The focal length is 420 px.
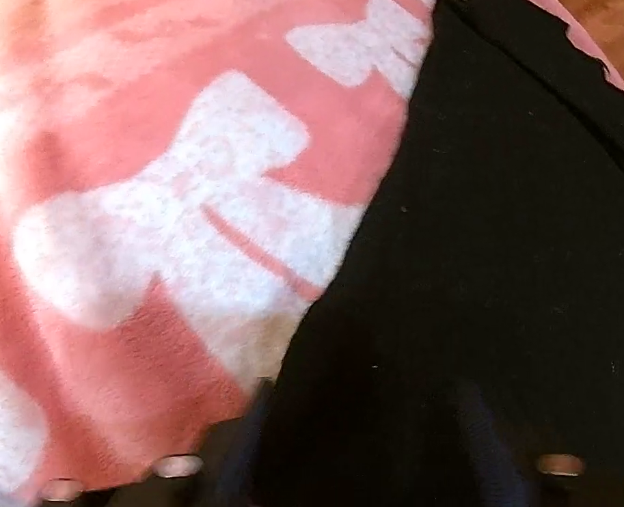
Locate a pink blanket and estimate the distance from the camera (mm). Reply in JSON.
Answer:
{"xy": [132, 104], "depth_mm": 135}

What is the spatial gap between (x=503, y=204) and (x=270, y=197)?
0.10 meters

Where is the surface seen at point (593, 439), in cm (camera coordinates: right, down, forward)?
(12.2, 8.2, 14.1)

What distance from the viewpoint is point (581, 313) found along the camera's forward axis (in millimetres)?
164

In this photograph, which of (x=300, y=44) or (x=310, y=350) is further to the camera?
(x=300, y=44)

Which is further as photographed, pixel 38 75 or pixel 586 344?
pixel 586 344

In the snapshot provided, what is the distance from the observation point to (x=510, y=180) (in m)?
0.18

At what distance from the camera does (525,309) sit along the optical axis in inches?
5.94

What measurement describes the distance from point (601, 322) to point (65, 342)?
0.724 feet

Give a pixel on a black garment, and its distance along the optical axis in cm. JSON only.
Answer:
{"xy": [508, 275], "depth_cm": 15.5}

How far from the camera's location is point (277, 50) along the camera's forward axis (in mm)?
174

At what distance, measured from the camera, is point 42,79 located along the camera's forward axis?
123 millimetres

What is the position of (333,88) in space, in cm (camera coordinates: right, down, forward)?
(0.8, -7.4, 17.7)

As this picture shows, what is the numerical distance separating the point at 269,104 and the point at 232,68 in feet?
0.08

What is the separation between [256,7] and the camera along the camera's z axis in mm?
182

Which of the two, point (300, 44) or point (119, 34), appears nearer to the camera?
point (119, 34)

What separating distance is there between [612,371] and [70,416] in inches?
8.78

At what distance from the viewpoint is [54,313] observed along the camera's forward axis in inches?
3.93

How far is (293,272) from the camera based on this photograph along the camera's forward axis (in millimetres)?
134
